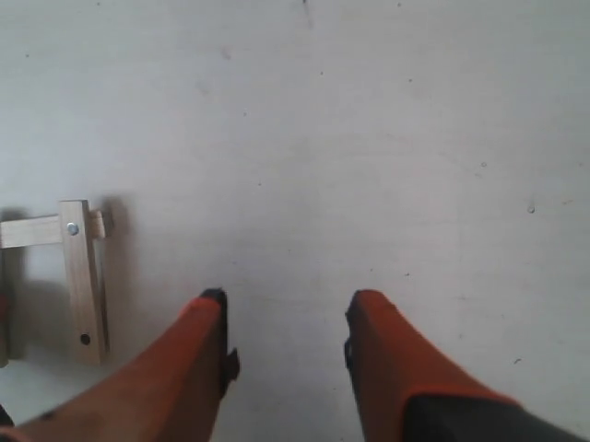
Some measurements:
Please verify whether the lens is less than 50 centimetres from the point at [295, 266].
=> yes
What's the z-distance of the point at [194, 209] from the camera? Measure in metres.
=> 0.300 metres
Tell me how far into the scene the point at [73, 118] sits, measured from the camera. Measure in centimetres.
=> 31.1 centimetres
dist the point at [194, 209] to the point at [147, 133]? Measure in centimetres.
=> 5.9 centimetres
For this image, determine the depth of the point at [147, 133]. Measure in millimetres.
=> 302 millimetres
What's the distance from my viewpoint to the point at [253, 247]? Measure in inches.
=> 11.6 inches
